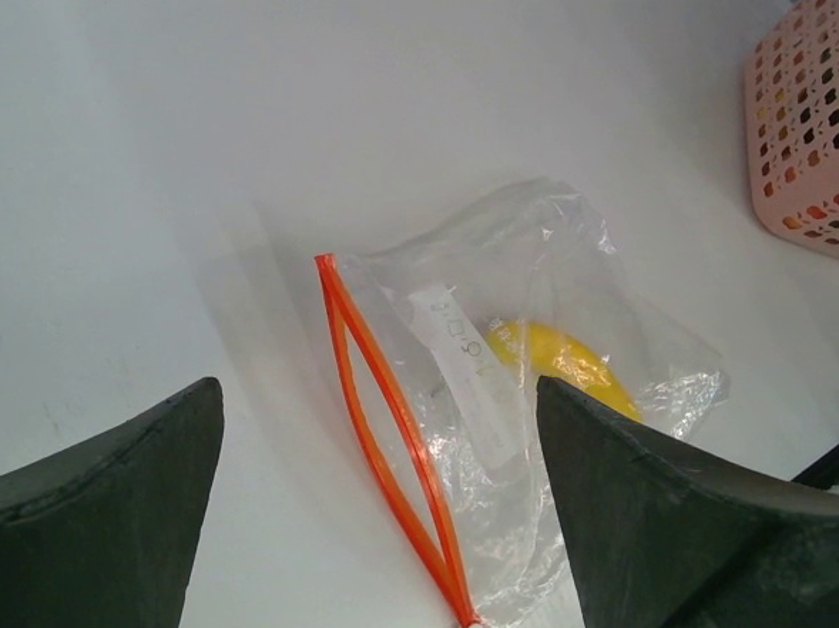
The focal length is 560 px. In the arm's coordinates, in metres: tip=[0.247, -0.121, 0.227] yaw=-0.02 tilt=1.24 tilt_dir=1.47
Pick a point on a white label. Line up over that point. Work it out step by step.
White label: at (483, 388)
Going straight down, the gripper lands at: (303, 467)
Gap right in the image ≈ 0.105 m
Gap up in the image ≈ 0.045 m
Image right, in the arm's axes = (cos(yaw), sin(yaw)) = (cos(-0.02), sin(-0.02)) = (1.000, -0.020)
Image up, in the arm's axes = (-sin(yaw), cos(yaw)) = (0.020, 1.000)
Move = gap right * image right + gap up * image up = 0.105 * (1.000, -0.020) + 0.045 * (0.020, 1.000) = (0.106, 0.043) m
New position = tip + move = (0.247, -0.121) + (0.106, 0.043) = (0.353, -0.078) m
Length of the move = sqrt(0.106^2 + 0.043^2) = 0.114 m
Lined up already (within 0.02 m)? 0.114 >= 0.02, so no
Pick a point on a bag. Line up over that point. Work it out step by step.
Bag: at (512, 295)
Going straight down, the gripper lands at: (303, 467)
Gap right in the image ≈ 0.152 m
Gap up in the image ≈ 0.129 m
Image right, in the arm's axes = (cos(yaw), sin(yaw)) = (cos(-0.02), sin(-0.02)) = (1.000, -0.020)
Image up, in the arm's axes = (-sin(yaw), cos(yaw)) = (0.020, 1.000)
Move = gap right * image right + gap up * image up = 0.152 * (1.000, -0.020) + 0.129 * (0.020, 1.000) = (0.155, 0.126) m
New position = tip + move = (0.247, -0.121) + (0.155, 0.126) = (0.402, 0.005) m
Length of the move = sqrt(0.155^2 + 0.126^2) = 0.200 m
Lined up already (within 0.02 m)? 0.200 >= 0.02, so no
